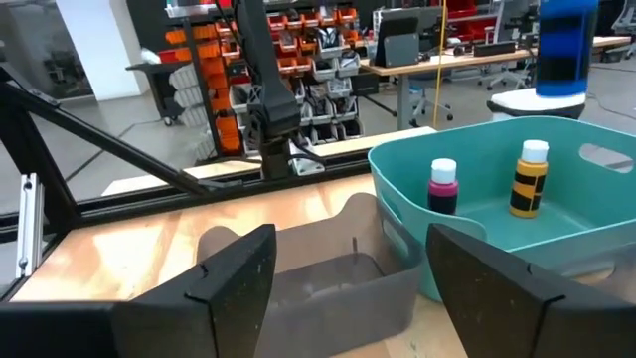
Which lies at a shorter distance from the camera: point x=479, y=87 or point x=397, y=56? point x=397, y=56
Point x=515, y=235 and point x=111, y=47: which of them is farther from the lens? point x=111, y=47
Figure out whether point x=318, y=75 or point x=91, y=160 is nearer the camera. point x=318, y=75
Q: distance between point x=91, y=160 and point x=515, y=235 in metres? roughly 3.77 m
Please estimate how far point x=397, y=56 lies from point x=318, y=75. [metres] roughly 0.52 m
